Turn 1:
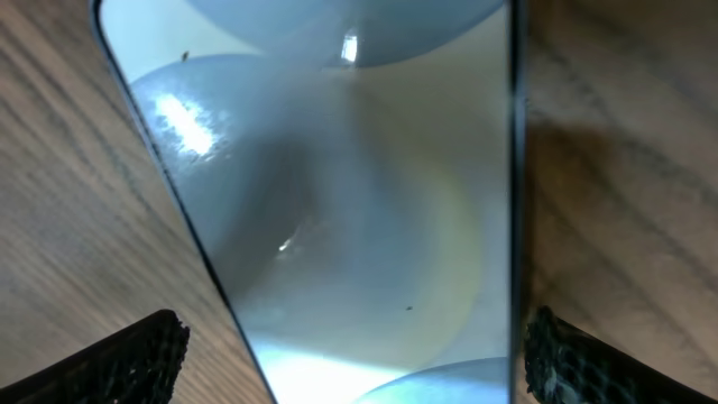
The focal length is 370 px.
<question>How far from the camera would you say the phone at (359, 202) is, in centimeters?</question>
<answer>8.1</answer>
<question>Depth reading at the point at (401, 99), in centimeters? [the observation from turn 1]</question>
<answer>7.1</answer>
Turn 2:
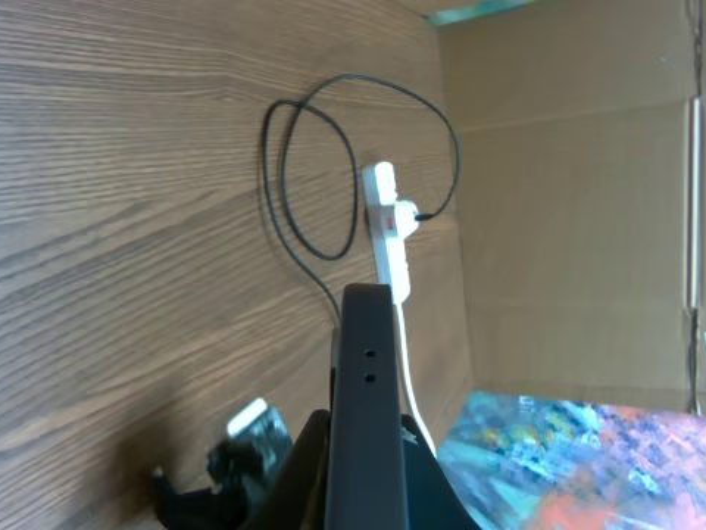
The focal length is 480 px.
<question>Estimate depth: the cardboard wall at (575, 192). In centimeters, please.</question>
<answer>90.4</answer>
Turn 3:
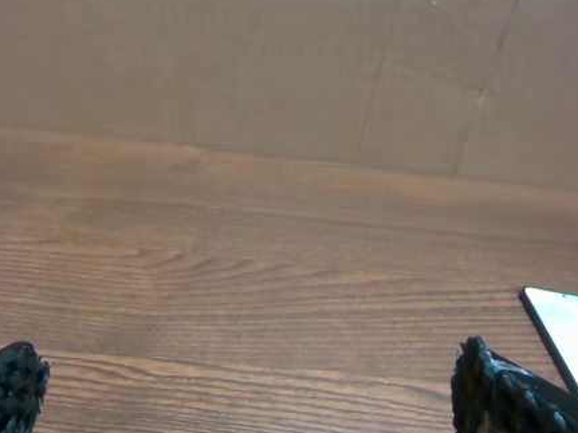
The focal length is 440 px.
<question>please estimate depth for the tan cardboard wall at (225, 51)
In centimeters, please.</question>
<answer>55.4</answer>
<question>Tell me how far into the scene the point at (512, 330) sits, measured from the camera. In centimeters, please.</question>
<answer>38.0</answer>
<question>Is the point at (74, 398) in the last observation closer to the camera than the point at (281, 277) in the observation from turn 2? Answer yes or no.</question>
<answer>Yes</answer>
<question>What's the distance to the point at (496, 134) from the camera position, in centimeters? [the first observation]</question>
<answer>7.5</answer>
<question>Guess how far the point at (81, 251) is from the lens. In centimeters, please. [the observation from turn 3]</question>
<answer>37.4</answer>
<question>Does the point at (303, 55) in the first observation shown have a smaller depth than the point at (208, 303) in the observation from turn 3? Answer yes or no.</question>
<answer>Yes</answer>
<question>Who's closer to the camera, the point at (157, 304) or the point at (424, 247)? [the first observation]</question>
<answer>point at (424, 247)</answer>
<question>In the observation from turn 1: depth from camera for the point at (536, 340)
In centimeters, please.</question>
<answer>9.8</answer>
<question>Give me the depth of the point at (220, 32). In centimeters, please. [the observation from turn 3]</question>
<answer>54.3</answer>
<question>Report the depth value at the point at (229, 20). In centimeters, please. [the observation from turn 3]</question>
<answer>53.6</answer>
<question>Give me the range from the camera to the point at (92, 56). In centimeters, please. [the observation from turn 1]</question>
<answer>7.8</answer>
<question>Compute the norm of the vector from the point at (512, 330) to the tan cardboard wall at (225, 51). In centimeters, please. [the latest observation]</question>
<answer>44.4</answer>
